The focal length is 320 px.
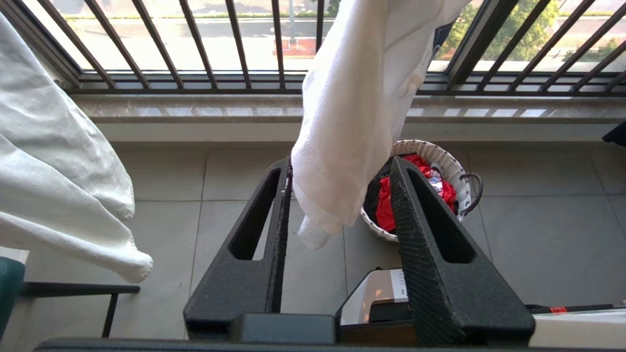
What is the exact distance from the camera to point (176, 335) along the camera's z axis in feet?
4.286

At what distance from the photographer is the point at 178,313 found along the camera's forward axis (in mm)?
1349

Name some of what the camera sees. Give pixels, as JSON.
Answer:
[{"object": "stone sill", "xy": [195, 110]}, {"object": "red garment", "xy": [391, 205]}, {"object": "laundry basket", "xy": [442, 156]}]

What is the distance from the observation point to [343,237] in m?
1.484

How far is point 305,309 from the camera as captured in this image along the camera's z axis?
4.456 feet

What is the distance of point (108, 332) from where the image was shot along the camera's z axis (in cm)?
129.1
